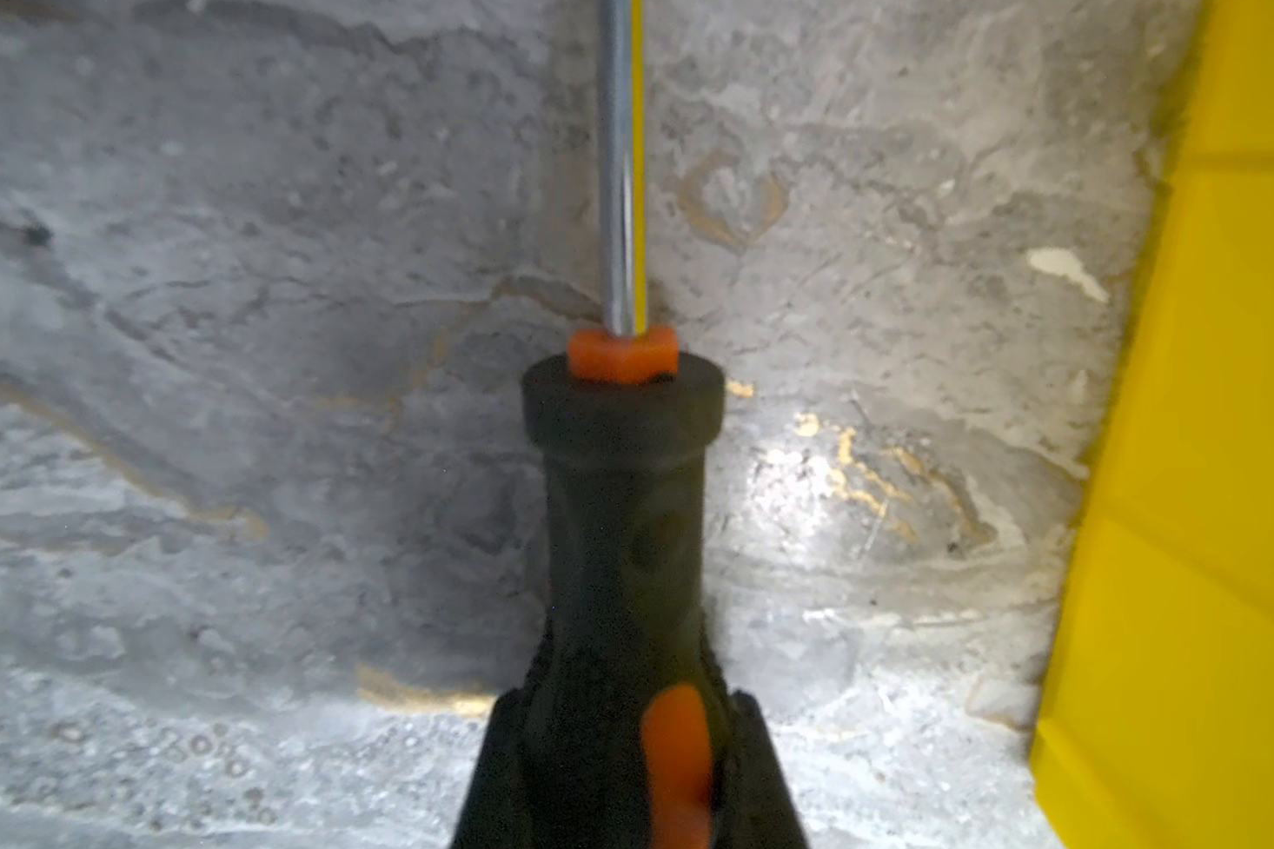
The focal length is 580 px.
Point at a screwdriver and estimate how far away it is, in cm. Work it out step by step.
Position in the image: (600, 767)
Edge pixels: (527, 432), (718, 432)
Apparent size = 718 - 527 = 191 px
Real size ≈ 2.3 cm
Distance from the camera = focal length × real size / apparent size = 580 × 2.3 / 191 = 7.0 cm
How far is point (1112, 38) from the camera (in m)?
0.07
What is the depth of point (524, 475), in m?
0.09
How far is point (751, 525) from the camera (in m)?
0.09
